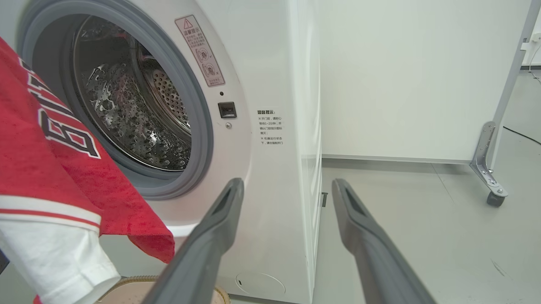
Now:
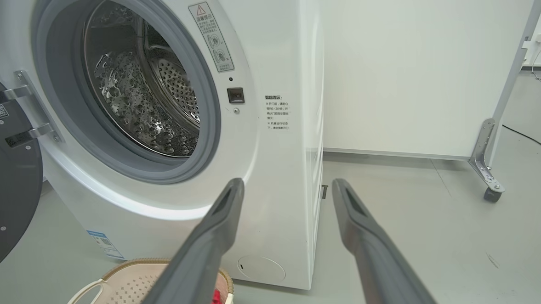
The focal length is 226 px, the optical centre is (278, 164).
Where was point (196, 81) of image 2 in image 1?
[186, 95]
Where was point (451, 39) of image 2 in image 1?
[448, 42]
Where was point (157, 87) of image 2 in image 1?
[152, 98]
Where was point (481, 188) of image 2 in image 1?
[484, 192]
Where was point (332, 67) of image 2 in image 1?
[328, 74]
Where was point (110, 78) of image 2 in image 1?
[103, 91]
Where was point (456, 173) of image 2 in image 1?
[458, 177]
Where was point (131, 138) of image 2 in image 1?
[123, 153]
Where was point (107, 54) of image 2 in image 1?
[99, 67]
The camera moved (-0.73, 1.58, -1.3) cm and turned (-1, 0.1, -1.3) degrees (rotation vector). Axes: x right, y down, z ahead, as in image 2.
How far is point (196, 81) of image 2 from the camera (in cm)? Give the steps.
Same point in image 1: (186, 95)
Lens distortion: small
Corrected for the turn = (186, 95) rotated by (1, -0.1, 1.3) degrees = (187, 89)
Disparity in x = 187 - 196 = -9 px, too small to triangulate
Depth by eye: about 29.8 cm
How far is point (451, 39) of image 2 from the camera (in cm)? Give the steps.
Same point in image 1: (448, 42)
Lens distortion: too large to triangulate
Depth by eye: about 65.2 cm
